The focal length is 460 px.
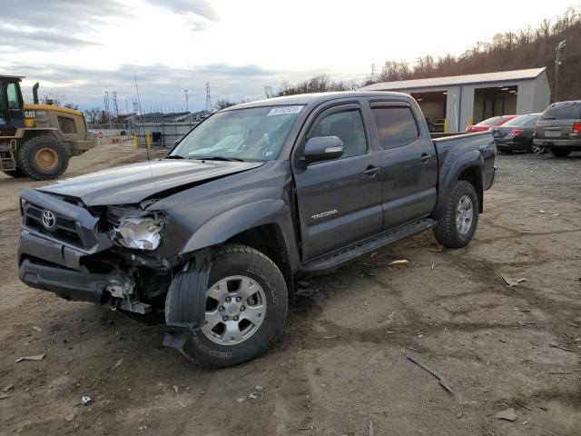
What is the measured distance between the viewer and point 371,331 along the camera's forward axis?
12.2ft

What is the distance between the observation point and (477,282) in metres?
4.71

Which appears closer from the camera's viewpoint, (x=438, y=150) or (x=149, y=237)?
(x=149, y=237)

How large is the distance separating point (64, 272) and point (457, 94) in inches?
1531

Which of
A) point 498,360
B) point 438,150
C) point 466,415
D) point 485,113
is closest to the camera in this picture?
point 466,415

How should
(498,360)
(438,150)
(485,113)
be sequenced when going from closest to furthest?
(498,360) < (438,150) < (485,113)

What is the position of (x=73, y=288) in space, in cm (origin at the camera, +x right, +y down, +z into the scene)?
(-145, 47, 309)

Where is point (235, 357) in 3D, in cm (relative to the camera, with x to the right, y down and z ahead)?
(-38, 96, 318)

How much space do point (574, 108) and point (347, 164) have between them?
503 inches

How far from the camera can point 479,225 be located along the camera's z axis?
694cm

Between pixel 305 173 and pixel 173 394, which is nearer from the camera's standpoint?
pixel 173 394

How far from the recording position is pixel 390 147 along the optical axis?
466cm

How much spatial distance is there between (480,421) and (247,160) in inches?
97.1

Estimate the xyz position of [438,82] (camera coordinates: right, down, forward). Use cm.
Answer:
(1262, -1154, 3922)

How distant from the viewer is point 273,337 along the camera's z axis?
3.38 m

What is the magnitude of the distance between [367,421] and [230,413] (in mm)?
810

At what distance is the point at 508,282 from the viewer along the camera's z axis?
4.67 m

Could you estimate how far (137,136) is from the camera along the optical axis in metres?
29.9

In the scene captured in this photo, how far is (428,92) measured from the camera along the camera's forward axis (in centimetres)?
3962

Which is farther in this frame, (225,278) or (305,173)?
(305,173)

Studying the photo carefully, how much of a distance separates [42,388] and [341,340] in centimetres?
213

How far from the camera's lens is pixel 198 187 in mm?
3113

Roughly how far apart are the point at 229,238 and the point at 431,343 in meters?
1.73
